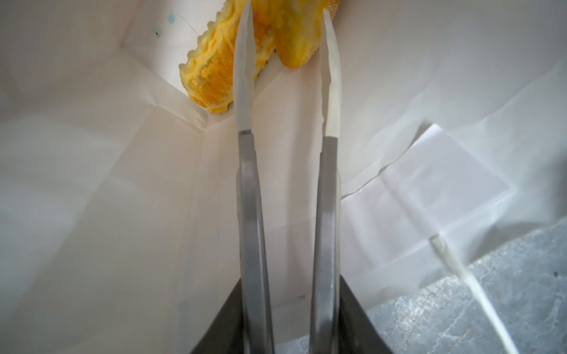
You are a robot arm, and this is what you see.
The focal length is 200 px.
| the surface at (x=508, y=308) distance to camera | 6 in |
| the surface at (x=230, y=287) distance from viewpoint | 10 in |
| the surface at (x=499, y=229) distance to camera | 6 in |
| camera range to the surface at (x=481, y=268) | 6 in |
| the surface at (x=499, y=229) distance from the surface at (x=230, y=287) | 11 in |
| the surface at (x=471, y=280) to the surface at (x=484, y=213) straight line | 2 in |
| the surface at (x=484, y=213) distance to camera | 6 in |
